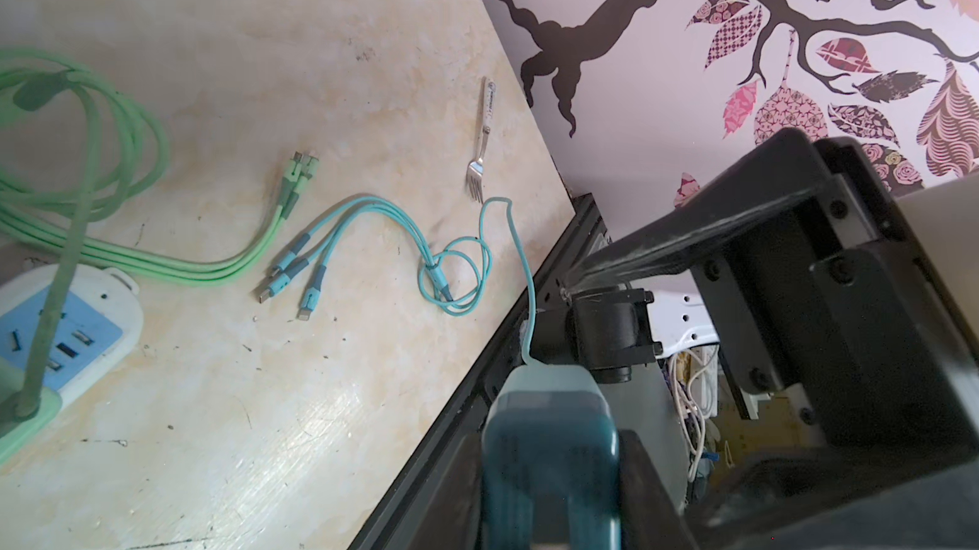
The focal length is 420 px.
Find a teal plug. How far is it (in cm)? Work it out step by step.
Pixel: (549, 488)
Edge pixels: (481, 486), (618, 486)
Size in the image = 618 - 481 = 137 px
Actual size ≈ 2.6 cm
Distance from the camera = focal length × actual size / size in the image = 420 × 2.6 / 137 = 8.0 cm
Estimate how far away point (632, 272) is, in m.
0.138
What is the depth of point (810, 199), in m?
0.146
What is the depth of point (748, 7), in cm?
55.3
